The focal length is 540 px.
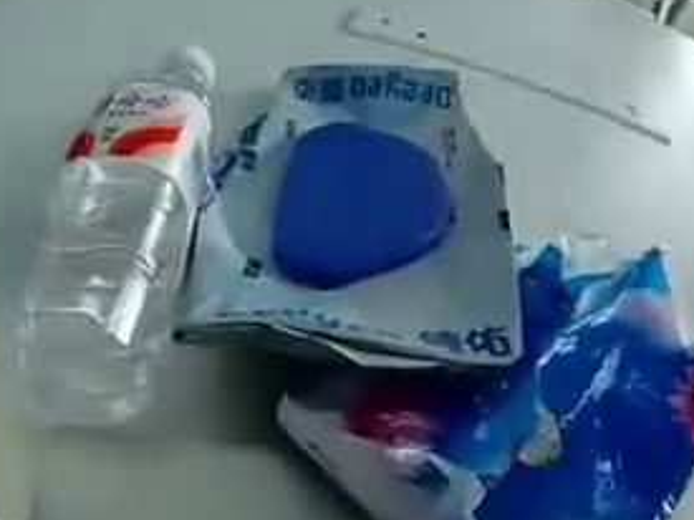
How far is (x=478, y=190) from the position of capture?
228 mm

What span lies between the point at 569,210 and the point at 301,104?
160mm

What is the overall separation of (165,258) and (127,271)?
0.018m

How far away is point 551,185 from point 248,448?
8.95 inches

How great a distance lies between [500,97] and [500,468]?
11.98 inches

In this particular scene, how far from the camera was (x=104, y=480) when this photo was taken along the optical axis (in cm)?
14.3

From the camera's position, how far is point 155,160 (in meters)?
0.165

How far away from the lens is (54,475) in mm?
141

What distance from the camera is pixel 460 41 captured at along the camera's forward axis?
422 millimetres

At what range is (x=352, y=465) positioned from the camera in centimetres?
13.3

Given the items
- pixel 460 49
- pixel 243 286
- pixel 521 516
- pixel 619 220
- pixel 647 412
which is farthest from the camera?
pixel 460 49

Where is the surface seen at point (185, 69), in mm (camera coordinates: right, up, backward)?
(-80, 89, -232)

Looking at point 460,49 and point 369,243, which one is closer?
point 369,243

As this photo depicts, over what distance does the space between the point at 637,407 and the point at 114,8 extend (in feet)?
1.478

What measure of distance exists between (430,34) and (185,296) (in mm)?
338

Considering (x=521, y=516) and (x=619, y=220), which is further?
(x=619, y=220)

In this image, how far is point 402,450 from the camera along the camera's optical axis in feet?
0.418

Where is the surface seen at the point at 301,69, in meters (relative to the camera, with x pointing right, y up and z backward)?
(-0.031, 0.109, -0.294)

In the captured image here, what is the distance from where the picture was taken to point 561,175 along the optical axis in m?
0.307

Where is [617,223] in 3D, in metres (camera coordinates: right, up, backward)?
(0.155, 0.026, -0.285)

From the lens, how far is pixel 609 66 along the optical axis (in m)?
0.495

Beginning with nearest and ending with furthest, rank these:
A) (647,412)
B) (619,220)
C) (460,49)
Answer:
(647,412) < (619,220) < (460,49)

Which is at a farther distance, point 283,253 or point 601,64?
point 601,64
